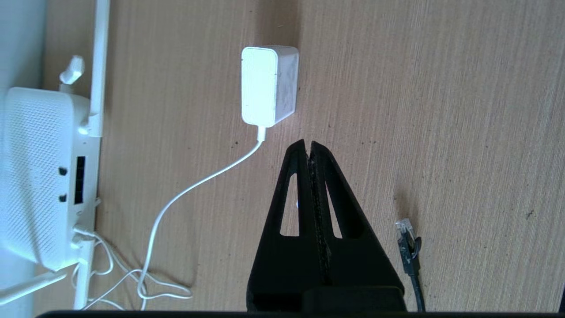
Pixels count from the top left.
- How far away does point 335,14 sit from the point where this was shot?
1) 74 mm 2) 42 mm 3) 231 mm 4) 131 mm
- 3
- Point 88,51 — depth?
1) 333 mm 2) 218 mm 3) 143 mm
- 1
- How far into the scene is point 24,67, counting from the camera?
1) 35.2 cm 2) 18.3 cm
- 1
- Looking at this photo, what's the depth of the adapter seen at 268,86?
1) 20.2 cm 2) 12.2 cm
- 1
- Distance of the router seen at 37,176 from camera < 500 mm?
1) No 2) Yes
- 2
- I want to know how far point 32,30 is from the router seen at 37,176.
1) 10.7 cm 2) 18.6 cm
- 2
